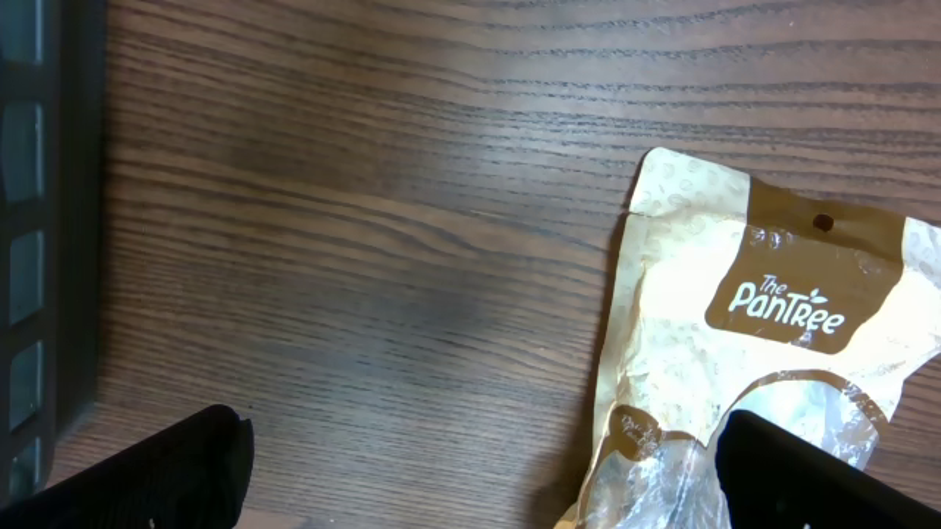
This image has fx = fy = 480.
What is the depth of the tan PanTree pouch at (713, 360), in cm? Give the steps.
True span ≈ 13.5 cm
Endpoints: (604, 337), (897, 401)
Span in the image = sqrt((897 - 604)^2 + (401 - 337)^2) = 300 px
Depth = focal length * true span / span in the image = 480 * 13.5 / 300 = 21.6 cm
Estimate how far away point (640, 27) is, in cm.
17.5
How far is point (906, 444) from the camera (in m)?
0.235
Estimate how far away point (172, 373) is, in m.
0.206
